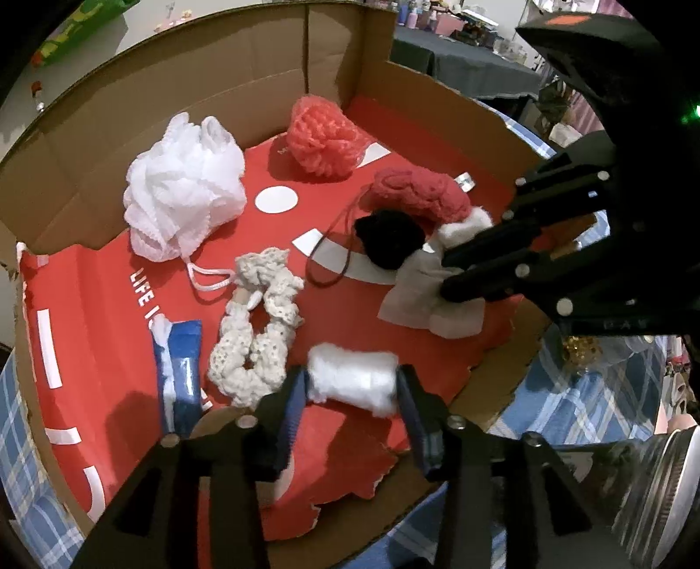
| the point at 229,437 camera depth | 6.8 centimetres |
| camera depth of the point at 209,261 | 15.5 centimetres |
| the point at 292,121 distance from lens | 15.9 centimetres |
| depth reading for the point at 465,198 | 17.3 centimetres |
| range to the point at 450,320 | 14.5 centimetres |
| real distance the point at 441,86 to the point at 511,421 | 25.9 centimetres |
